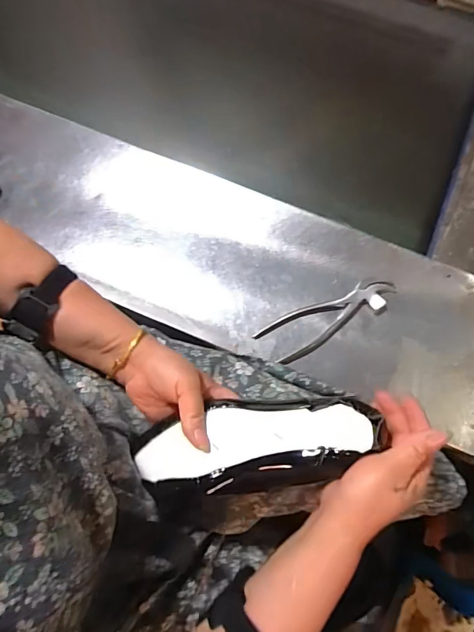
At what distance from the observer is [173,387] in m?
0.412

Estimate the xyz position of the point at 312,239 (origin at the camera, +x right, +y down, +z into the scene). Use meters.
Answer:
(0.103, -0.104, 0.588)

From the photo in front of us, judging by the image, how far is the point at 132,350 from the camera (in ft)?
1.399

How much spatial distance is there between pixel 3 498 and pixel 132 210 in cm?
44.1

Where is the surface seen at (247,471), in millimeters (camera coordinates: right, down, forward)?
(9, 144, 401)

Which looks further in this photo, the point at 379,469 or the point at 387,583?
the point at 387,583

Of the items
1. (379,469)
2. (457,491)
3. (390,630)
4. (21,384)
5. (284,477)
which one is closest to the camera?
(21,384)

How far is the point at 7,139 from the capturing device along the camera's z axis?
63.8 cm

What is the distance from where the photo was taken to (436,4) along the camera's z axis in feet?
2.425

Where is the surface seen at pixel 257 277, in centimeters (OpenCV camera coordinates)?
(2.7, -5.2, 58.0)

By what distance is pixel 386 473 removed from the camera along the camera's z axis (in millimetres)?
354

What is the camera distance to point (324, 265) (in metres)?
0.580

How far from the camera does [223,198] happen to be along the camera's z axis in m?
0.603

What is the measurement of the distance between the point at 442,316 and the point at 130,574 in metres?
0.464

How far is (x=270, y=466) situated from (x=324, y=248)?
30.6cm

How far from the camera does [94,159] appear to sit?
0.623 m

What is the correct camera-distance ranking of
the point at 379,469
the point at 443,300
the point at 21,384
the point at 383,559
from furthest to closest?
1. the point at 383,559
2. the point at 443,300
3. the point at 379,469
4. the point at 21,384

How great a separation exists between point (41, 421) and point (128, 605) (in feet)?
0.756

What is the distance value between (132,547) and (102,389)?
151 millimetres

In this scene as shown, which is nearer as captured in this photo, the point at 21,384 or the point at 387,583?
the point at 21,384

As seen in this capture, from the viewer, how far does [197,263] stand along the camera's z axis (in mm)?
587

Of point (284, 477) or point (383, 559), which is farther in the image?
point (383, 559)

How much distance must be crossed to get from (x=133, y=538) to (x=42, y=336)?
0.682 ft
